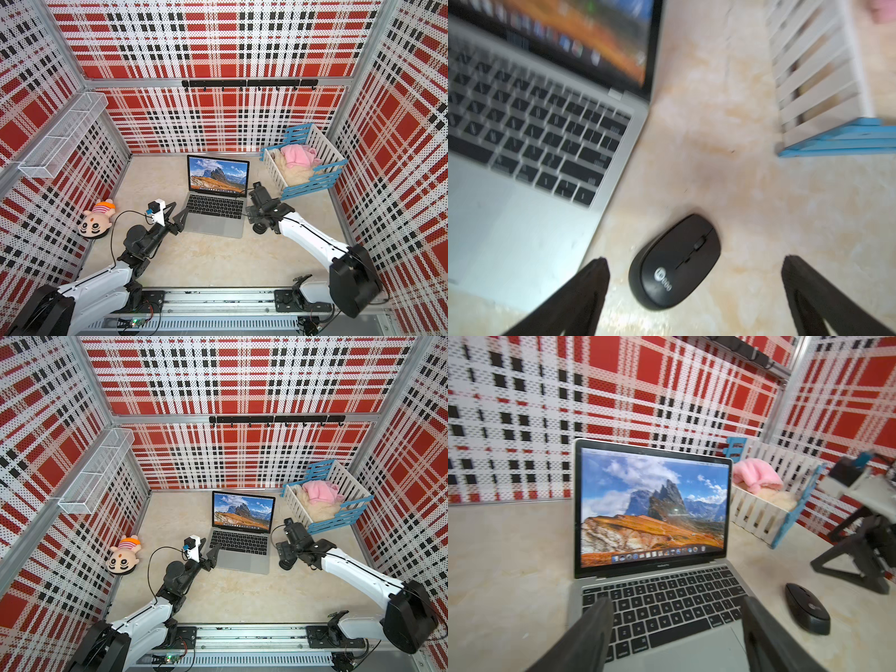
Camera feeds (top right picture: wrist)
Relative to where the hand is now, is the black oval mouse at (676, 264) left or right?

left

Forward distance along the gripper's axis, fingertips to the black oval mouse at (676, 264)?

about 6 centimetres

